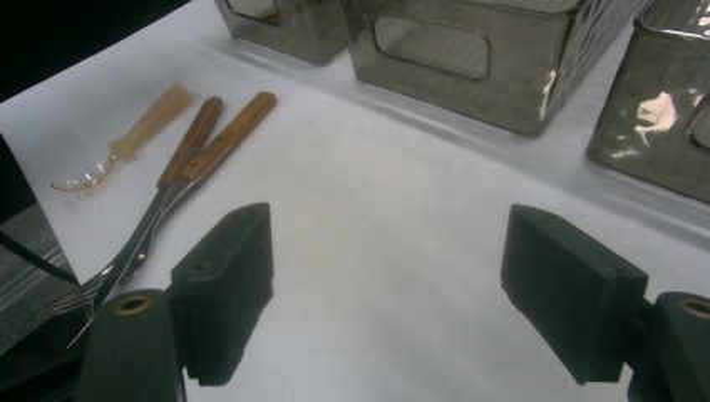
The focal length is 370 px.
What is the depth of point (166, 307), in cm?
6.2
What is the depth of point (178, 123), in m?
0.309
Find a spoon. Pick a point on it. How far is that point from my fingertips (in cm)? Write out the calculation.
Where the fingertips would meet: pixel (383, 222), depth ~ 11.2 cm
Spoon: pixel (171, 104), depth ~ 31.4 cm
Forward = object depth - fingertip depth = 31.4 - 11.2 = 20.2 cm
Right of the fingertips ~ -16.8 cm
Down from the fingertips ~ -9.0 cm
Distance = sqrt(forward**2 + right**2 + down**2) = sqrt(20.2**2 + (-16.8)**2 + (-9.0)**2) = 27.8 cm
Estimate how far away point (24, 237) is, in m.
1.217
